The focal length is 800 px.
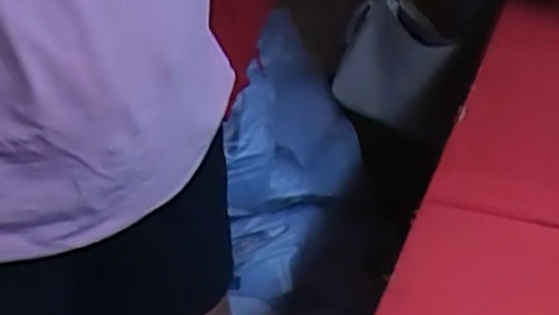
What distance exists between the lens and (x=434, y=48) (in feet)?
4.514

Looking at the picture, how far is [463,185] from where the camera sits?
2.423 ft

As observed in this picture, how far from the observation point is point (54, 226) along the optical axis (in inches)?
26.67

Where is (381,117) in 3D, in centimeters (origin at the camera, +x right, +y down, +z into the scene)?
(18.7, -7.2, 146.1)

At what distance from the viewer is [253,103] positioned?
52.61 inches

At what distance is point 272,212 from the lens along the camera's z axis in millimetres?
1389

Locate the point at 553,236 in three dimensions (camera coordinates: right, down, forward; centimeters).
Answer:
(23.7, 6.8, 68.8)

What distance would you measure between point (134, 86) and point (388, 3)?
2.648 feet

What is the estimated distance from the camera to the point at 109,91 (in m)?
0.631

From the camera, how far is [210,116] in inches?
30.04

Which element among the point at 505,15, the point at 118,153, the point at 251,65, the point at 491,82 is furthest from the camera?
the point at 251,65

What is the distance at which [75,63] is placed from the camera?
1.996 ft

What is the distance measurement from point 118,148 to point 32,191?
0.076 metres

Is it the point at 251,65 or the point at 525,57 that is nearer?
the point at 525,57

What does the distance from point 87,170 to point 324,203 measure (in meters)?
0.802

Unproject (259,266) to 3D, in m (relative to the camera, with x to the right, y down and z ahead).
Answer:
(-0.034, 0.190, 1.391)

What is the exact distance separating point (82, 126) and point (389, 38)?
0.851 meters

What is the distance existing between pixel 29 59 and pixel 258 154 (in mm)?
769

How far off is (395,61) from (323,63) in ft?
0.600

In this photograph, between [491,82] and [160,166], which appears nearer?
[160,166]

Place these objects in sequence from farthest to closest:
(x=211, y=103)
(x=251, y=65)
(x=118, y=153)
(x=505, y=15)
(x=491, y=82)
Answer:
(x=251, y=65)
(x=505, y=15)
(x=491, y=82)
(x=211, y=103)
(x=118, y=153)

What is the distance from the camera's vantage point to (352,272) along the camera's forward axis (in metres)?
1.408

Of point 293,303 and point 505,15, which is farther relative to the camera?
point 293,303
